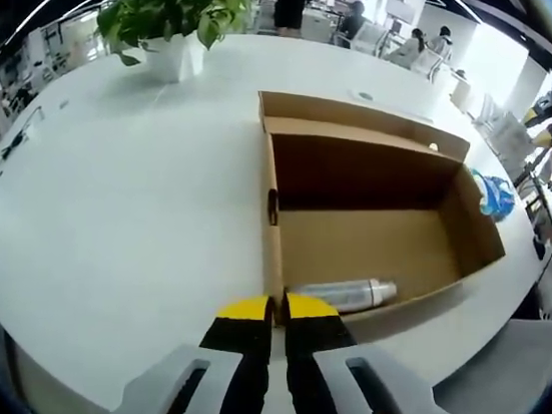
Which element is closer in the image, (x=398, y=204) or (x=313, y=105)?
(x=398, y=204)

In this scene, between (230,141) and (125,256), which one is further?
(230,141)

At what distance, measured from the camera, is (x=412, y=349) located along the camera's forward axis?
0.162 meters

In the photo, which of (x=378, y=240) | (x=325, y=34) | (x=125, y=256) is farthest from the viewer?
(x=325, y=34)

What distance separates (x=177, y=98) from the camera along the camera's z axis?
359 millimetres

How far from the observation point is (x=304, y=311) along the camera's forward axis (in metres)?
0.090

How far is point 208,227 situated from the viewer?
0.729 feet

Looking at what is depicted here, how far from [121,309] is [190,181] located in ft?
0.575

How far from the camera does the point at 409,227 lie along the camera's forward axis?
9.82 inches

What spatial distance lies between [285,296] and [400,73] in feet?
3.510

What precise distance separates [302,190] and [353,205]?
7.2 centimetres

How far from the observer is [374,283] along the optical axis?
17.7cm

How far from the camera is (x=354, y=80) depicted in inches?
20.11

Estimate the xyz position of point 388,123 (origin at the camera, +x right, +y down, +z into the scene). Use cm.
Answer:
(20.8, -15.3, 33.0)

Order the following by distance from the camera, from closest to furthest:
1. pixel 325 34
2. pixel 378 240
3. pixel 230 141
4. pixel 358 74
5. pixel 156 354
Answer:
pixel 156 354 → pixel 378 240 → pixel 230 141 → pixel 358 74 → pixel 325 34

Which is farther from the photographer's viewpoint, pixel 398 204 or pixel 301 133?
pixel 398 204

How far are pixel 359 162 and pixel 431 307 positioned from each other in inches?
8.06

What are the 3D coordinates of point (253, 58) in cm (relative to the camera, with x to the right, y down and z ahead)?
(-6.7, -44.2, 51.9)

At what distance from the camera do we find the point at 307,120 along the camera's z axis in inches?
12.36

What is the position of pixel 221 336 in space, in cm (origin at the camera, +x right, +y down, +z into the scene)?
(-2.2, 5.3, 7.3)

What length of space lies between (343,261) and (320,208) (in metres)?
0.069

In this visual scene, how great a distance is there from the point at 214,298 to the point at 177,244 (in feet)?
0.231

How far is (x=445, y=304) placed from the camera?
0.191 metres
